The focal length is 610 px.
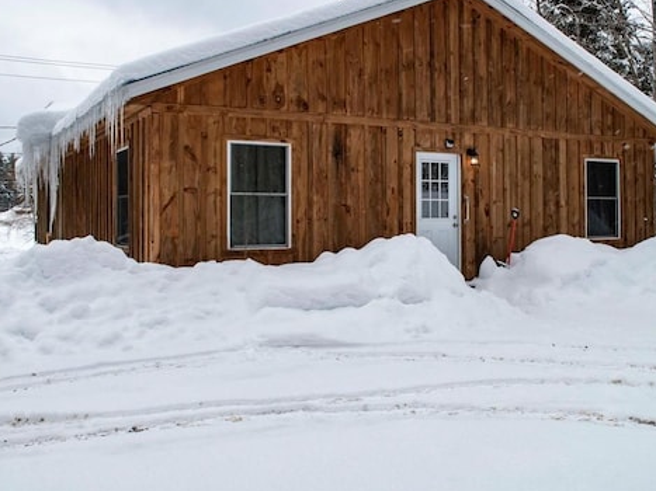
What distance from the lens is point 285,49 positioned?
7959 millimetres

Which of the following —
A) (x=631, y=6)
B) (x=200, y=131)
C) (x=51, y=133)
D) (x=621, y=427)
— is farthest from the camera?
(x=631, y=6)

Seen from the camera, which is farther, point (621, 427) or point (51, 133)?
point (51, 133)

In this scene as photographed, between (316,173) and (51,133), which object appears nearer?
(316,173)

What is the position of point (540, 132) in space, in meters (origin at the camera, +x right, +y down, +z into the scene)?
(3.42, -1.82, 9.58)

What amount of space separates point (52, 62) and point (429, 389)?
28.2m

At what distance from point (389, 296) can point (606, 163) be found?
5737mm

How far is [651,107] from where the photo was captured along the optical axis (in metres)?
9.88

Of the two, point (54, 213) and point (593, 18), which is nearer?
point (54, 213)

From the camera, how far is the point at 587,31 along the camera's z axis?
1931 centimetres

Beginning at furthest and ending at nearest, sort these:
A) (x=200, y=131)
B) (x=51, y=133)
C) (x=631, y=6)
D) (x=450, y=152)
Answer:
(x=631, y=6) > (x=51, y=133) > (x=450, y=152) > (x=200, y=131)

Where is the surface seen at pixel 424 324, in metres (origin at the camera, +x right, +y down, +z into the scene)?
(1.02, 0.83, 6.33)

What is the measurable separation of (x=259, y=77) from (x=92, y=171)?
401 centimetres

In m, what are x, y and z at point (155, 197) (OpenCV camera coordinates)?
(-2.07, -0.58, 7.38)

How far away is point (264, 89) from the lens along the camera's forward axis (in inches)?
311

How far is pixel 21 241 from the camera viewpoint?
30.4 m

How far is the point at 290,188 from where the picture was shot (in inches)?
317

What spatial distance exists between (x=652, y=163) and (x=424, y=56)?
15.7 feet

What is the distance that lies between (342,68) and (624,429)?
625 centimetres

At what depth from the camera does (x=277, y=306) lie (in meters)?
6.56

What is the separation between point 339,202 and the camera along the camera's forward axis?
8308 millimetres

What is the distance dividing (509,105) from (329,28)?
10.6 ft

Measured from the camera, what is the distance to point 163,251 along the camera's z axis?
24.2 feet
